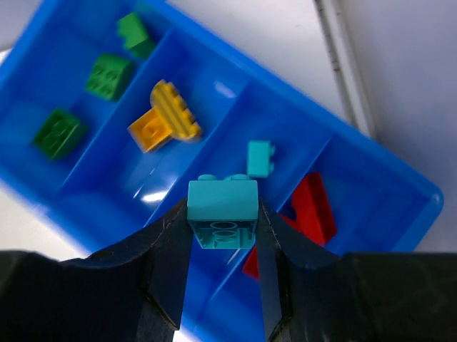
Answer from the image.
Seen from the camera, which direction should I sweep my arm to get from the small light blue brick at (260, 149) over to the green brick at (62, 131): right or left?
Left
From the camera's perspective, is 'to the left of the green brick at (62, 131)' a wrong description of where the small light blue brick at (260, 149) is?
Yes
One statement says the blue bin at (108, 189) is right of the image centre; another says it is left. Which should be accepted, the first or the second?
The second
